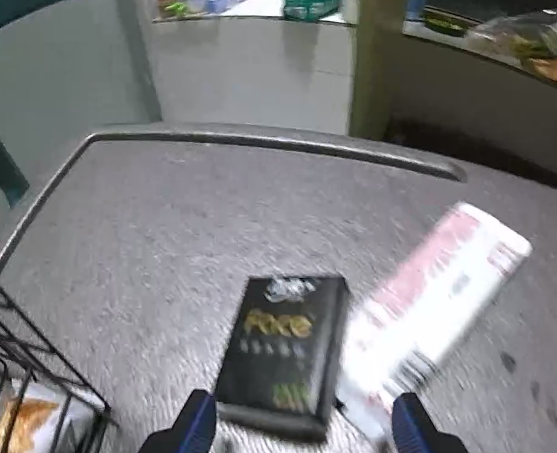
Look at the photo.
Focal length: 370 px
Q: How long would a straight line from the pink-and-white packet @ [432, 313] to the black box @ [284, 352] be in millimeters? Digits only.
A: 72
Q: distance the point at [316, 175] and the point at [8, 140]
[millimeters] Digits only.
A: 653
Q: Find the distance between the pink-and-white packet @ [432, 313] and the camera. [millimeters] Digits only.
A: 154
Q: Camera-to-black box @ [284, 352] range in millimeters? Digits only.
A: 132
